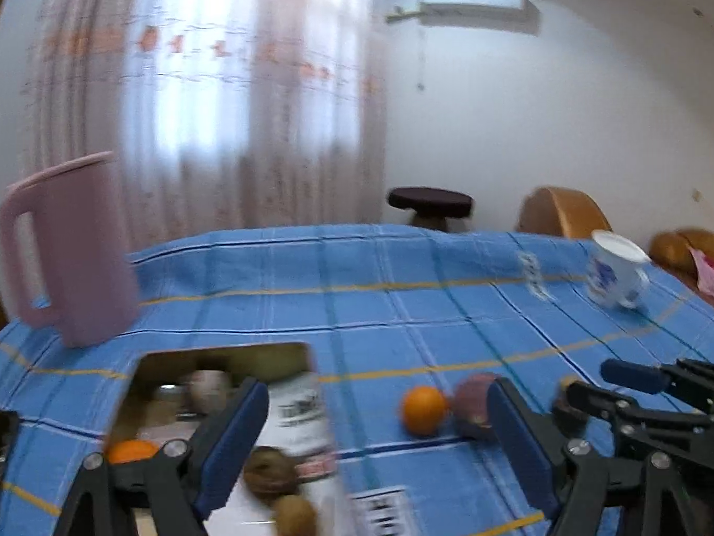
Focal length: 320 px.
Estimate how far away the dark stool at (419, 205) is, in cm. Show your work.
Real span: about 57.1 cm
Edges: (387, 200), (470, 215)
Span in the image = sqrt((470 - 387)^2 + (215 - 200)^2) = 84 px
Depth = focal length * real span / span in the image = 320 * 57.1 / 84 = 217.5 cm
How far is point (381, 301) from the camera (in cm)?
38.8
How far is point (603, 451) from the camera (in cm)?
18.7
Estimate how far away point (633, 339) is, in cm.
32.7
